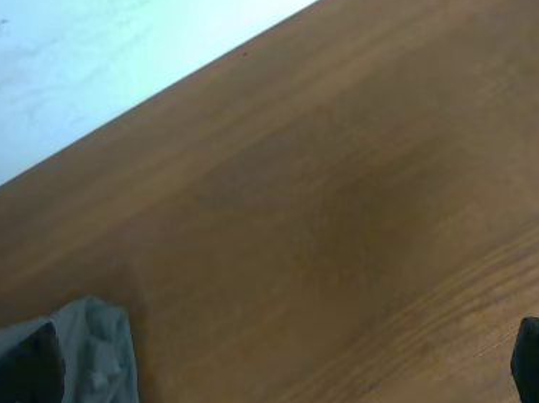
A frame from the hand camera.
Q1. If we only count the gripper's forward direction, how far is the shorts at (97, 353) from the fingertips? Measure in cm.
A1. 22.1 cm.

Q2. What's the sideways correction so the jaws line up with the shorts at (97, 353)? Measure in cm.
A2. Left: 16.7 cm.

